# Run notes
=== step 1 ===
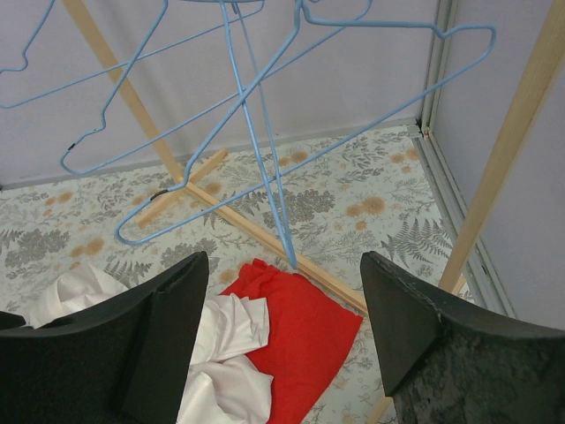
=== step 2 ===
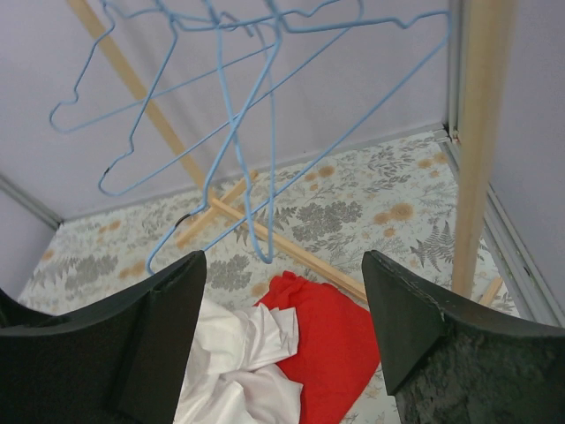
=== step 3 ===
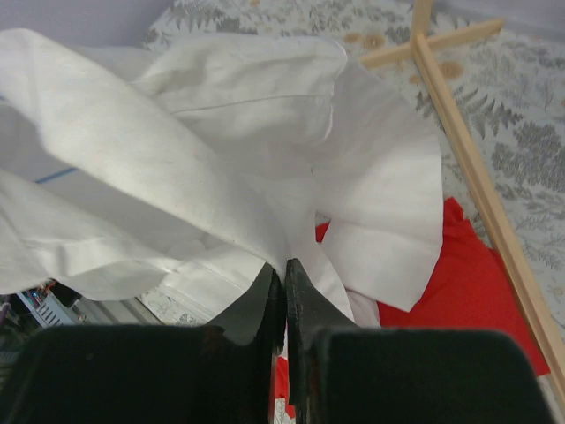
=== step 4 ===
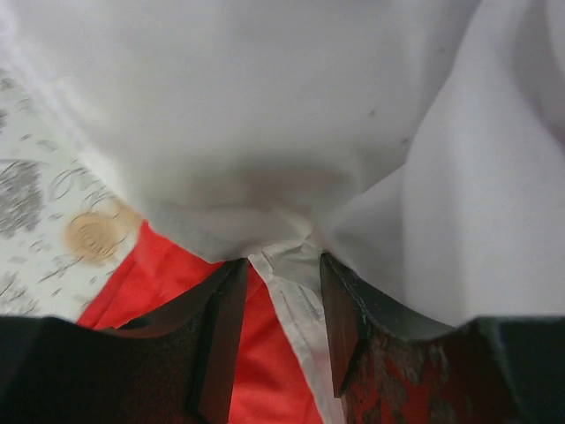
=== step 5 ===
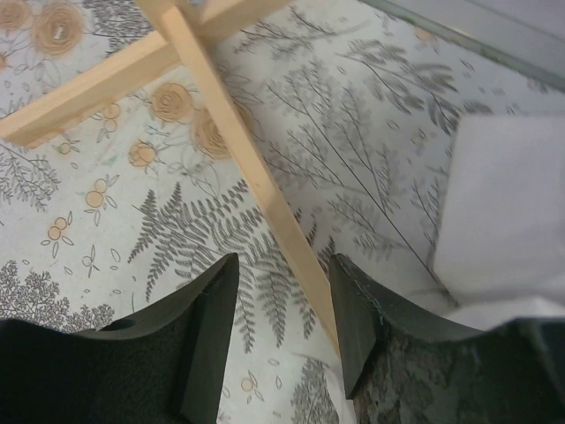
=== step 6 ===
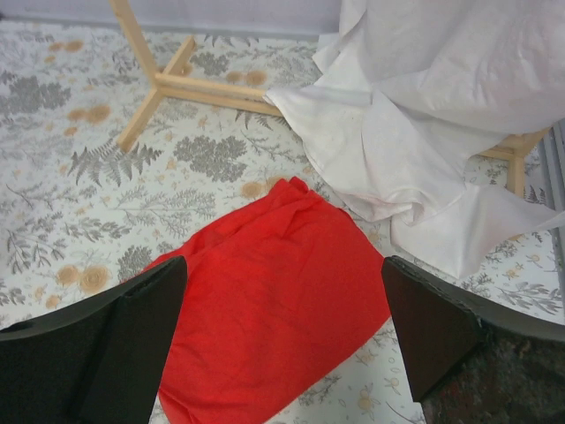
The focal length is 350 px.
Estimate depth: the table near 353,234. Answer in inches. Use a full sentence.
The depth of the table near 353,234 is 17.7 in.
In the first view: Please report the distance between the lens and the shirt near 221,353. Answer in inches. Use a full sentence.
The z-distance from the camera to the shirt near 221,353 is 20.3 in.
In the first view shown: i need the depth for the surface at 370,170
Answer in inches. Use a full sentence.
The surface at 370,170 appears at a camera distance of 29.8 in.
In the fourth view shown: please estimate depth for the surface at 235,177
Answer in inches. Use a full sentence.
In camera coordinates, the surface at 235,177 has a depth of 6.4 in.
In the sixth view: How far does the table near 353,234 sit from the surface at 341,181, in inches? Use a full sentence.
As the crow flies, the surface at 341,181 to the table near 353,234 is 3.1 in.
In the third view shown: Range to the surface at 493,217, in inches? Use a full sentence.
From the lens, the surface at 493,217 is about 16.8 in away.
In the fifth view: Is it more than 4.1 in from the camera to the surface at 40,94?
yep
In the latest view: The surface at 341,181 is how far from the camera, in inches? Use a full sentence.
By my estimate, the surface at 341,181 is 18.8 in from the camera.
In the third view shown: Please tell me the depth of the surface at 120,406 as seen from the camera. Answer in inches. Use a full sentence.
The z-distance from the camera to the surface at 120,406 is 1.2 in.
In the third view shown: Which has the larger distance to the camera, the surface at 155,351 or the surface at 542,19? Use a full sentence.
Ranking the surface at 155,351 and the surface at 542,19 by depth, the farther comes out as the surface at 542,19.
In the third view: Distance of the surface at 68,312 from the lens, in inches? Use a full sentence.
The distance between the lens and the surface at 68,312 is 21.6 in.
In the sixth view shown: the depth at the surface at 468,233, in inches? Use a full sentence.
The surface at 468,233 appears at a camera distance of 18.3 in.
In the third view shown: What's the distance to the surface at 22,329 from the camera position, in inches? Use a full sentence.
The photo places the surface at 22,329 at a depth of 22.3 in.
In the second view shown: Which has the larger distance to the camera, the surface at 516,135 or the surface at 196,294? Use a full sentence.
As for the surface at 516,135 and the surface at 196,294, the farther away is the surface at 516,135.
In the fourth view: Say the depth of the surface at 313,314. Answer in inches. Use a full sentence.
The range from the camera to the surface at 313,314 is 6.3 in.
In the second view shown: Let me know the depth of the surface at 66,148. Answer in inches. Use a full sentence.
The camera sees the surface at 66,148 at a depth of 35.2 in.
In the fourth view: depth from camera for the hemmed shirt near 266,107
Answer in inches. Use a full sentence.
The depth of the hemmed shirt near 266,107 is 6.1 in.
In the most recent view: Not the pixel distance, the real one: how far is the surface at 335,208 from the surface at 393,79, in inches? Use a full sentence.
The surface at 335,208 and the surface at 393,79 are 8.0 in apart.
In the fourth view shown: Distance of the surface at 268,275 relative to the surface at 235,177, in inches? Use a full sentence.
The surface at 235,177 and the surface at 268,275 are 1.9 in apart.
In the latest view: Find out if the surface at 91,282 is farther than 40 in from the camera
nope
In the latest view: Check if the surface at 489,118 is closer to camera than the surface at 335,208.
yep
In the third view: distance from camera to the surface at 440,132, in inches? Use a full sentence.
The distance between the lens and the surface at 440,132 is 20.7 in.
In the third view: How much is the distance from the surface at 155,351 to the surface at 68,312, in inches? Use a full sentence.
The 3D distance between the surface at 155,351 and the surface at 68,312 comes to 24.9 in.
